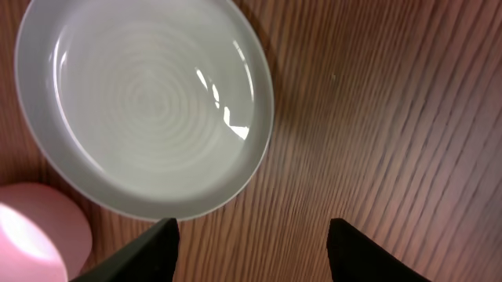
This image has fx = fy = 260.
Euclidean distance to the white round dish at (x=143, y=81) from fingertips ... 0.14 m
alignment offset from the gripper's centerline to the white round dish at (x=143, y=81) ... 0.08 m to the left and 0.03 m up
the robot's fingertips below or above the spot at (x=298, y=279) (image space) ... above
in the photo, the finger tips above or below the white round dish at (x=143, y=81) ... below
